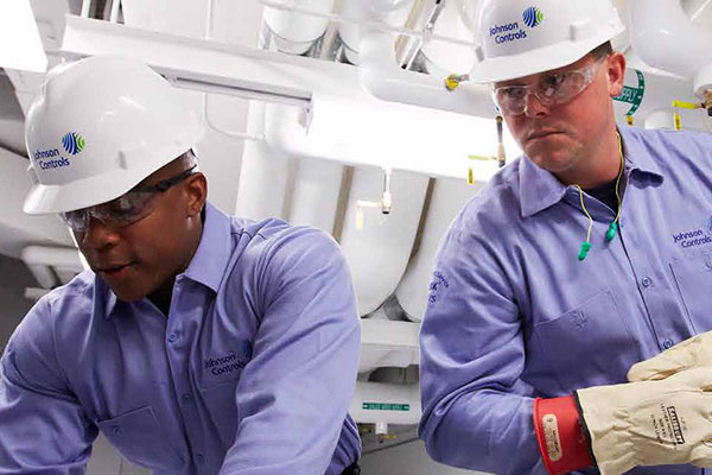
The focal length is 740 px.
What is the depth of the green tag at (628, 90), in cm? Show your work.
Edge pixels: (642, 72), (623, 114)
True span ≈ 12.7 cm
Apparent span = sqrt((642 - 623)^2 + (114 - 72)^2) = 46 px
Distance from the camera = focal length * true span / apparent span = 740 * 12.7 / 46 = 204.3 cm
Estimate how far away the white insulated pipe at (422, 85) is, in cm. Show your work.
Edge pixels: (361, 43), (495, 117)
True span ≈ 41.6 cm
Apparent span = sqrt((495 - 361)^2 + (117 - 43)^2) = 153 px
Distance from the camera = focal length * true span / apparent span = 740 * 41.6 / 153 = 201.2 cm
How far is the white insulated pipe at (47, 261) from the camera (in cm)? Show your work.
Edge pixels: (22, 261), (84, 261)
True span ≈ 31.1 cm
Apparent span = 84 - 22 = 62 px
Distance from the camera = focal length * true span / apparent span = 740 * 31.1 / 62 = 371.2 cm
